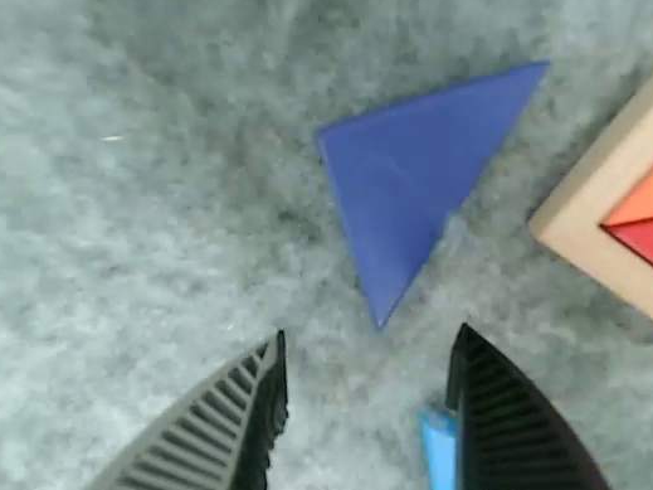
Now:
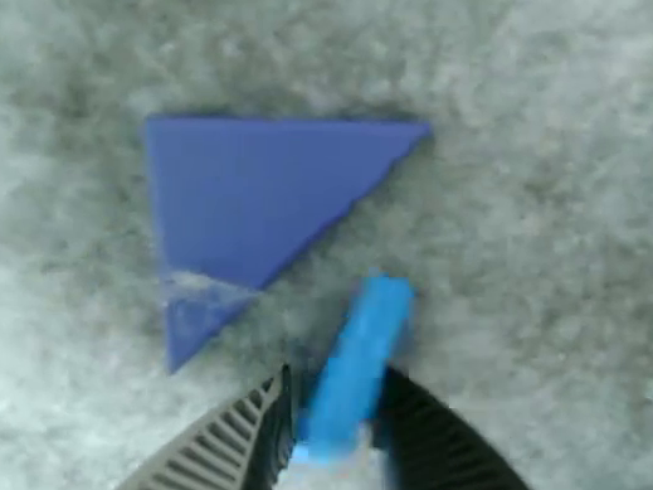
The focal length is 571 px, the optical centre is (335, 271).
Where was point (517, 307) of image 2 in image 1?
out of view
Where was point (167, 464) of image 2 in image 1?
on the gripper
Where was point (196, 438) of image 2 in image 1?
on the gripper
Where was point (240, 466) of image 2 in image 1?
on the gripper
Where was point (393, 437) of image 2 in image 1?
on the gripper
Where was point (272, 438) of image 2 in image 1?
on the gripper
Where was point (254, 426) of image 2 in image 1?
on the gripper
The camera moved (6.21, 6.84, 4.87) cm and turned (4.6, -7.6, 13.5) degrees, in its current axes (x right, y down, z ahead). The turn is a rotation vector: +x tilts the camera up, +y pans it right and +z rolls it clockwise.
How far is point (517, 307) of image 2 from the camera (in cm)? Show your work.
In image 1: out of view, so can't triangulate
Depth ~ 11.4 cm
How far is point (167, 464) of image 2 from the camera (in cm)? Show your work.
In image 1: it moves with the camera, so can't triangulate
Depth ~ 8.8 cm
